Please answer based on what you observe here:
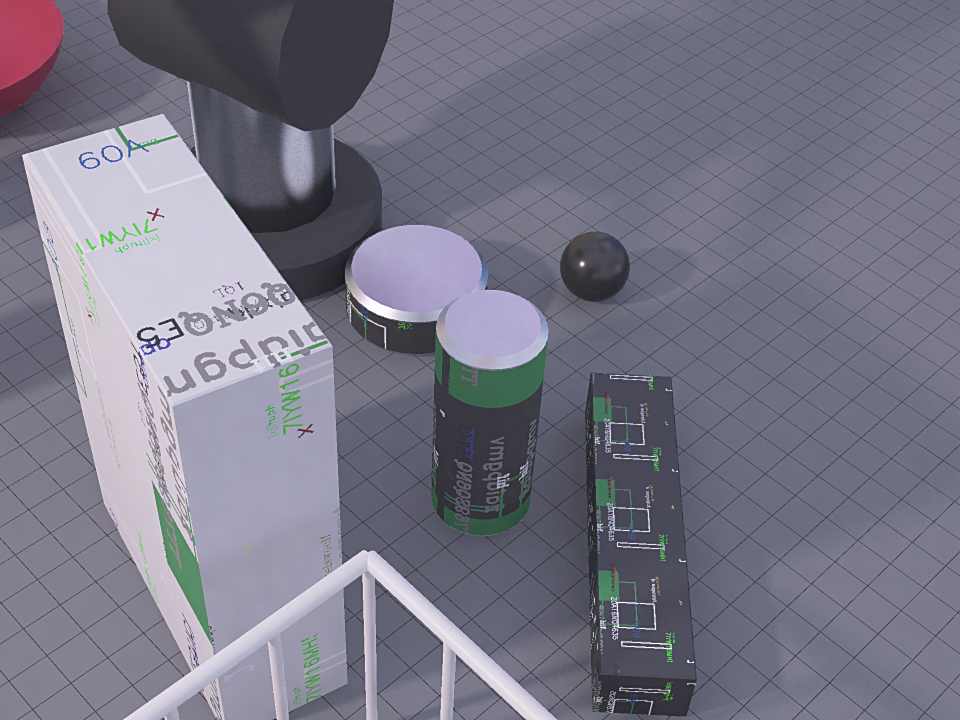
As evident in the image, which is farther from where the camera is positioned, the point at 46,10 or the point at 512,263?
the point at 46,10

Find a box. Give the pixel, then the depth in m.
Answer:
(637, 549), 0.698 m

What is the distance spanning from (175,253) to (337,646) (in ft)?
0.69

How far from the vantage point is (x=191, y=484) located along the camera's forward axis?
52.2 centimetres

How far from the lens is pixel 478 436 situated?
68.2 cm

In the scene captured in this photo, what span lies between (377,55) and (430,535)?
277 mm

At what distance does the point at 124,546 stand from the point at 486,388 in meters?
0.22

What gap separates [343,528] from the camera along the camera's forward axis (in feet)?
2.44

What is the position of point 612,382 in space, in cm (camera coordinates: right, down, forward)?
(7.3, 1.2, 77.7)

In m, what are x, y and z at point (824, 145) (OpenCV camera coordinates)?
(0.242, -0.151, 0.995)

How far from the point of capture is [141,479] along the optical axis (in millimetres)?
606

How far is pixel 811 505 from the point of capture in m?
0.77

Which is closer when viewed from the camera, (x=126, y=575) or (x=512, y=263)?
(x=126, y=575)

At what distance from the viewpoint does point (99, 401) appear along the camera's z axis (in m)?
0.63

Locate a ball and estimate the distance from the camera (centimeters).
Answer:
(594, 266), 84.2 centimeters

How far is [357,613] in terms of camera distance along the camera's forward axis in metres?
0.71

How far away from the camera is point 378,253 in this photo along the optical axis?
2.764 feet

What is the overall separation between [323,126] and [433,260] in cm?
10.6

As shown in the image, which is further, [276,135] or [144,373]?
[276,135]
